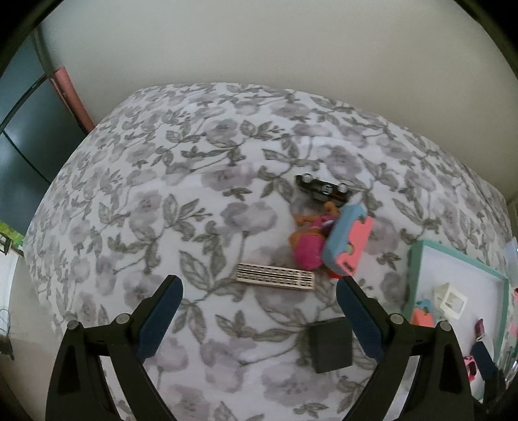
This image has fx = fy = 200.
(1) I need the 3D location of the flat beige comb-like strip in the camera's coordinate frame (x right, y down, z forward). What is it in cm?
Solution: 1.7, 5.5, 19.5
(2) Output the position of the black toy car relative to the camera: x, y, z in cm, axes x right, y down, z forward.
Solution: 7.7, -4.0, 22.2
